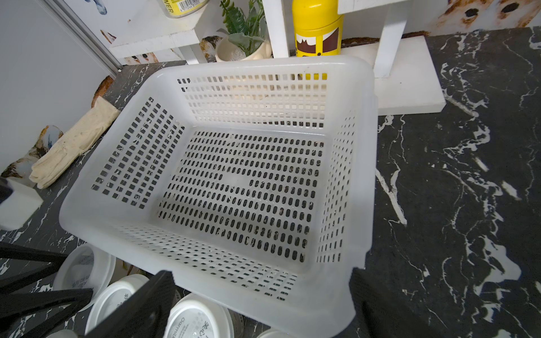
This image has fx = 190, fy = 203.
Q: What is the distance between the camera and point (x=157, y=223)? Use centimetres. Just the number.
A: 31.1
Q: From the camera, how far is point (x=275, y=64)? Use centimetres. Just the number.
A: 25.6
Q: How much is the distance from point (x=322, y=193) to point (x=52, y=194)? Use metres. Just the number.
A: 0.579
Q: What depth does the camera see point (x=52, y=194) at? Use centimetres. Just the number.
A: 42.6
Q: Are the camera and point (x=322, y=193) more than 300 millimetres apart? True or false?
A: false
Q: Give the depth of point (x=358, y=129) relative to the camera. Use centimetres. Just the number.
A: 18.2
